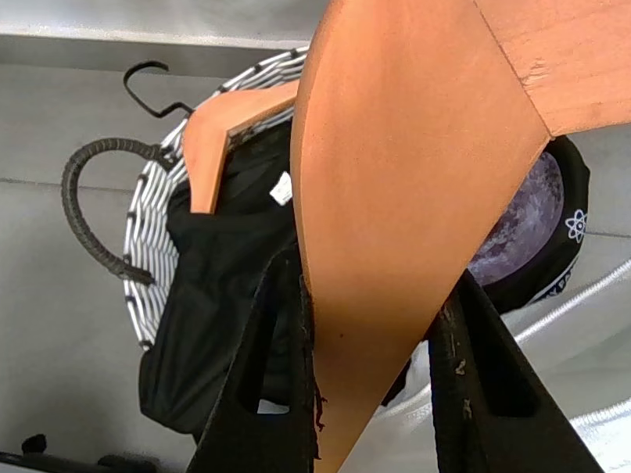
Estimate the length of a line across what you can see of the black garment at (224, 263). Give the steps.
Actual size ≈ 25.7 cm
Edge pixels: (195, 434), (246, 141)
Size in the image = √((246 - 195)² + (434 - 141)²) = 297 px
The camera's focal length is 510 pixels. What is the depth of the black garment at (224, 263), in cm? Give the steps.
Distance from the camera = focal length × actual size / size in the image = 510 × 25.7 / 297 = 44.1 cm
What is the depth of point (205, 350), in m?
0.399
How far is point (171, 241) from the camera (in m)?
0.499
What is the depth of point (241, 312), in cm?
40.1
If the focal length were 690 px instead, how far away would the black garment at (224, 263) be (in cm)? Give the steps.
Distance from the camera = focal length × actual size / size in the image = 690 × 25.7 / 297 = 59.7 cm
